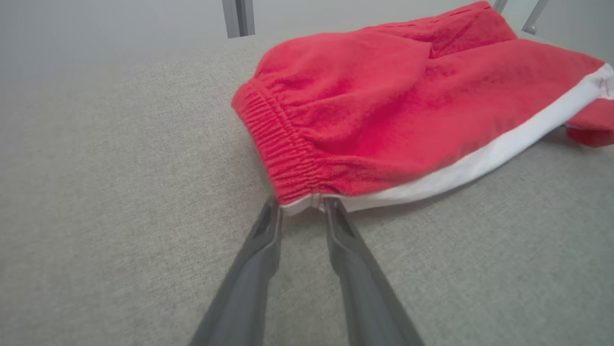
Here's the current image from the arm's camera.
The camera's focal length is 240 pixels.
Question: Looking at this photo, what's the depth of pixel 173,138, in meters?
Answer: 0.16m

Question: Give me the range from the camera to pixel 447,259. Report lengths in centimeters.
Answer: 12cm

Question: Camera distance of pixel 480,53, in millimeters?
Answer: 169mm

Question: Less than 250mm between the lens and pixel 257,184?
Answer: yes

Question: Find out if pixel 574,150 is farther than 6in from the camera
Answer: yes

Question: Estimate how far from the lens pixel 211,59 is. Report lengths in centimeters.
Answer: 25cm

